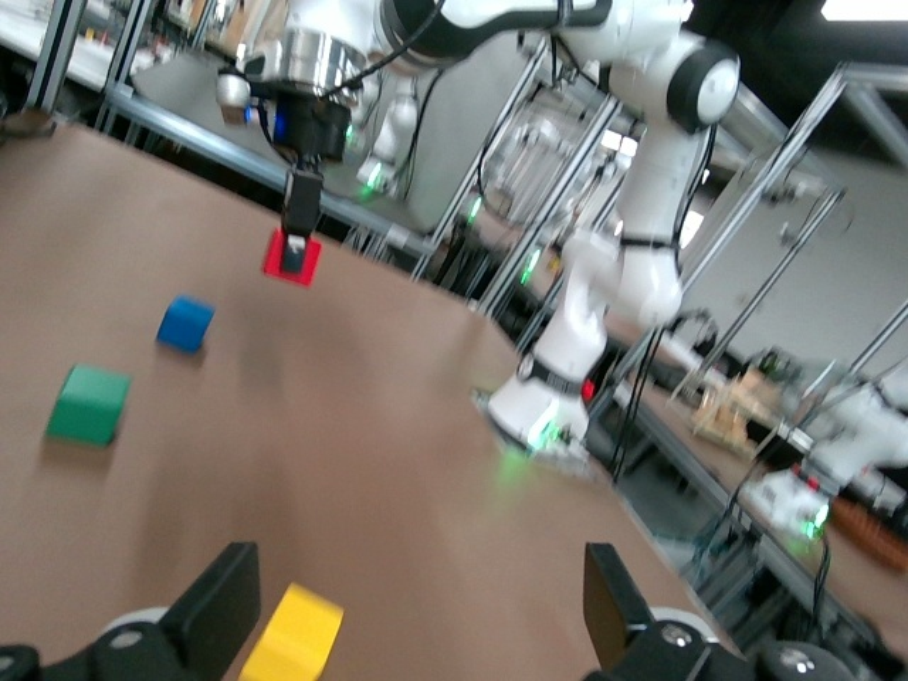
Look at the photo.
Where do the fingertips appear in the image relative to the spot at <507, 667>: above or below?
Above
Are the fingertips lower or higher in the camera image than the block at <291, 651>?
Higher
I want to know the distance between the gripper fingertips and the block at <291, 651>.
Approximately 30.0 cm
